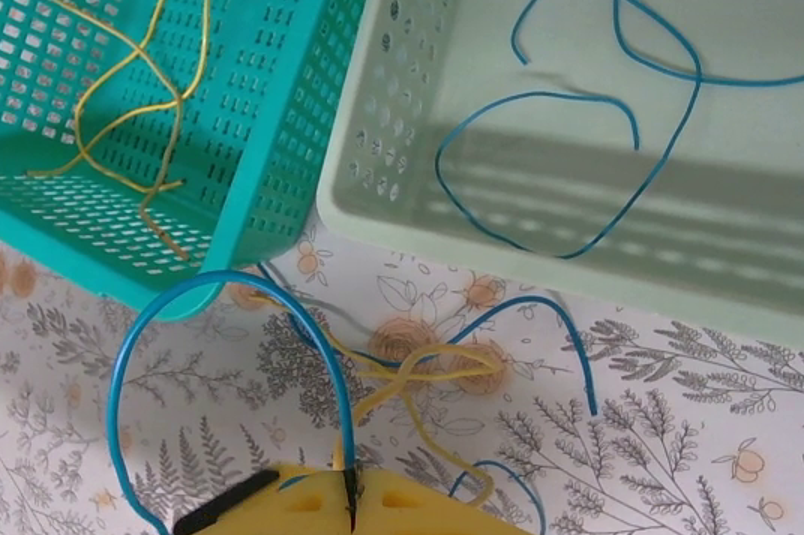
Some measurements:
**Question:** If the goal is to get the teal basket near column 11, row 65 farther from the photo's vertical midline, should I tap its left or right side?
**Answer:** right

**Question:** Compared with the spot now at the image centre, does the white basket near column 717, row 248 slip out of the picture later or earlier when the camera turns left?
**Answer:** earlier

